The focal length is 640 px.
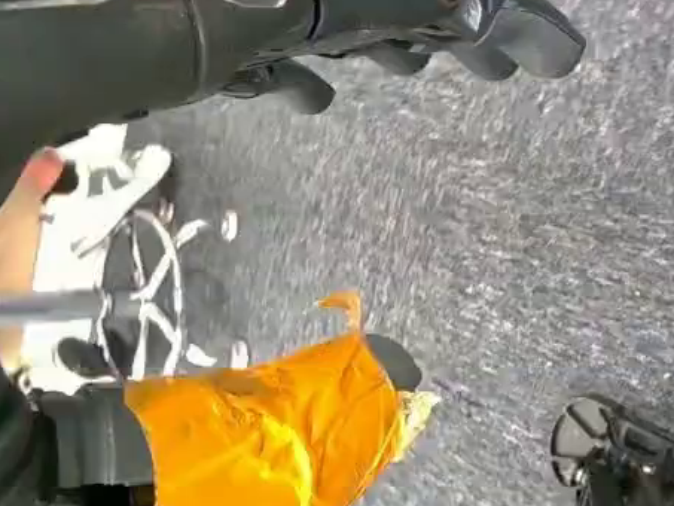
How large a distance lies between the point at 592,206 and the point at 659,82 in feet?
0.384

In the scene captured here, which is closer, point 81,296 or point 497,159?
point 497,159

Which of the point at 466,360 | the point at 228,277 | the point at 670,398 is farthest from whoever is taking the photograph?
the point at 228,277

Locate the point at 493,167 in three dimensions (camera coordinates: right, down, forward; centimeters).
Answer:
(15.4, -8.4, 61.3)

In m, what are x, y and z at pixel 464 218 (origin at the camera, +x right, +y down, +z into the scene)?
(0.131, -0.036, 0.638)

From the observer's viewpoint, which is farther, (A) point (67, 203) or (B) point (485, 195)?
(A) point (67, 203)

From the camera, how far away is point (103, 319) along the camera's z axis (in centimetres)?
99.8

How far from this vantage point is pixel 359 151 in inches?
29.32

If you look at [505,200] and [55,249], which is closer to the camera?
[505,200]

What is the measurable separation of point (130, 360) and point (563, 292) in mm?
720

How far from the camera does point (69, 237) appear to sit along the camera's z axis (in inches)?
38.36

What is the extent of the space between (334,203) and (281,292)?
14.8 cm

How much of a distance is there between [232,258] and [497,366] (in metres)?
0.440

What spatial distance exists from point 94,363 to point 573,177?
2.581ft

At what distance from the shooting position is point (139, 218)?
98.6cm

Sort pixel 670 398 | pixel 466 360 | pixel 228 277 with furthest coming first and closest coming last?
pixel 228 277 → pixel 466 360 → pixel 670 398

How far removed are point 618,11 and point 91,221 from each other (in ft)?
2.491

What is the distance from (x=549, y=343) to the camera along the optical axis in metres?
0.571

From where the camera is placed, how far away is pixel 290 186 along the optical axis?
2.725ft

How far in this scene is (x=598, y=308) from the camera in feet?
1.760

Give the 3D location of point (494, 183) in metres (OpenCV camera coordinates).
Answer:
(0.155, -0.068, 0.611)

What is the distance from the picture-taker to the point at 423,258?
26.68 inches

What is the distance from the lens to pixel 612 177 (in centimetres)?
52.4
